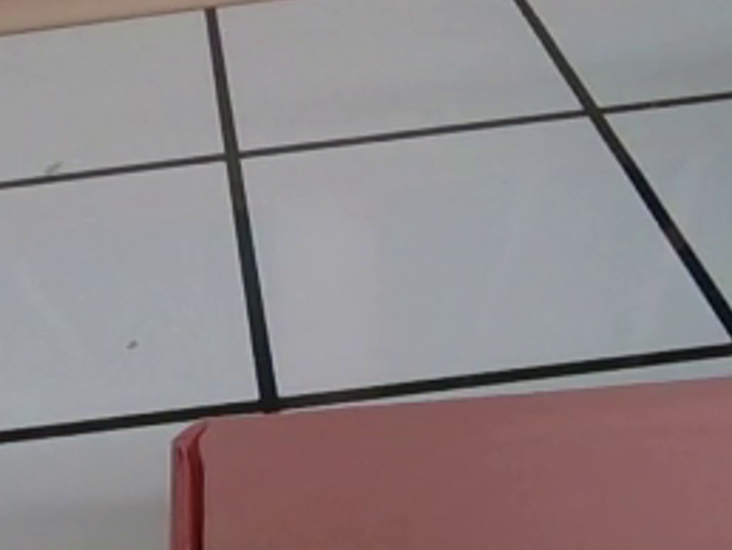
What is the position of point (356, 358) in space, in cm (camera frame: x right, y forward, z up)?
(-0.3, 24.5, -1.8)

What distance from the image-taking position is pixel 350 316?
257 millimetres

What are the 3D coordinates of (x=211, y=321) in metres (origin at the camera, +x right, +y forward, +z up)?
(-0.036, 0.256, -0.011)

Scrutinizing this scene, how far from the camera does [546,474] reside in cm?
8.1

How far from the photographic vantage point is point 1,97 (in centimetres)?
34.4

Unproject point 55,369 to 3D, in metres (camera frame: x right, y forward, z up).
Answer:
(-0.069, 0.244, -0.021)

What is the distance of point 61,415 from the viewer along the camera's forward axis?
232 mm

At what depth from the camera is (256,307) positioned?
25.9cm

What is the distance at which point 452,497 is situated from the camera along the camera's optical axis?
0.079 m

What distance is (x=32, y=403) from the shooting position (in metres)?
0.234

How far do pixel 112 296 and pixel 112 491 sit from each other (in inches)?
2.48

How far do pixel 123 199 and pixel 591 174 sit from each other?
0.121 metres

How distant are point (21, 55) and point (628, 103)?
0.628ft

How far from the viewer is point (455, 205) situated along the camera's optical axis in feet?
0.955

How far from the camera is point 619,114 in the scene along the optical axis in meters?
0.322

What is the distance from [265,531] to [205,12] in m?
0.331

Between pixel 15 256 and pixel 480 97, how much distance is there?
0.140 m
